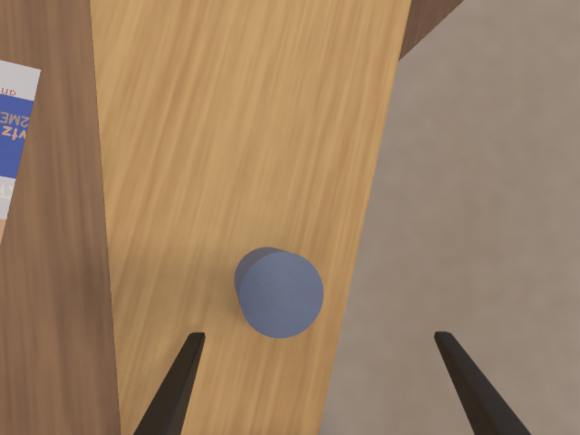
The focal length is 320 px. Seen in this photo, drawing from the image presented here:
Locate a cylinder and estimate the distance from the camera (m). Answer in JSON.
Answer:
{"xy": [278, 292], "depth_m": 0.121}

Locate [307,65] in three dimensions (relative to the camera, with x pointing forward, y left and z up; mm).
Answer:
(170, -9, 80)

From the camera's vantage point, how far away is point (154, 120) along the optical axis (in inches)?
5.99

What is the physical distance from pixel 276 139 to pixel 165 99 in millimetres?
56

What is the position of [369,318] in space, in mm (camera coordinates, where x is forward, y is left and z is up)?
(636, -156, -199)

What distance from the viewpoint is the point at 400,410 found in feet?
1.591

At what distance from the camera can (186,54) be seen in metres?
0.157

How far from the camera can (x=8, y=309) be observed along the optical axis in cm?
13.6

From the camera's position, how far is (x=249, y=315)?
11.8cm

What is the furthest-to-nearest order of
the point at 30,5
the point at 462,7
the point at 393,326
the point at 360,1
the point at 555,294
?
the point at 462,7 → the point at 393,326 → the point at 555,294 → the point at 360,1 → the point at 30,5

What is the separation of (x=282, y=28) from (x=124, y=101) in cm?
8.7

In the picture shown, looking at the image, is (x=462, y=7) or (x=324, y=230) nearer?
(x=324, y=230)

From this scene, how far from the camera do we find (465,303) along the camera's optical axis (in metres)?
0.416

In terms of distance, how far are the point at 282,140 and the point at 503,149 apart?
0.380m

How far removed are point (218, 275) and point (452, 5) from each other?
4.469 feet

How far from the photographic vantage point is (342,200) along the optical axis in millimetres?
171

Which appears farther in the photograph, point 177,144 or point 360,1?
point 360,1

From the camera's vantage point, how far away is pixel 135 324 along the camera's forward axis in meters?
0.147
